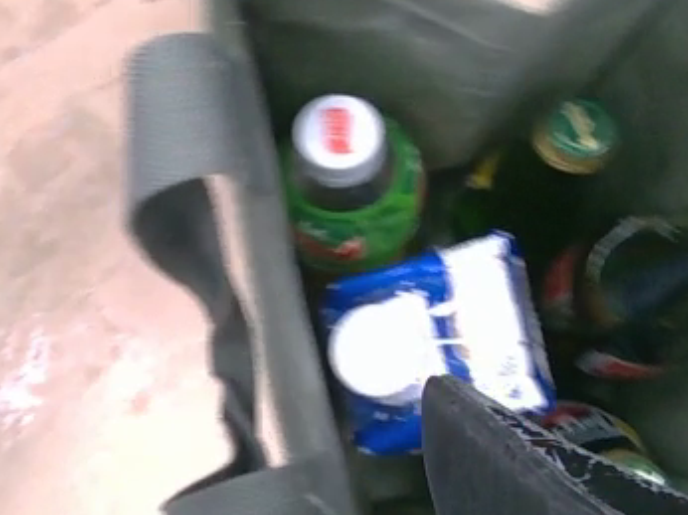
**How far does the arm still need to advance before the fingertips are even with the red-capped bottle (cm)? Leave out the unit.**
9.0

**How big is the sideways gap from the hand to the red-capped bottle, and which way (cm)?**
right: 15.1

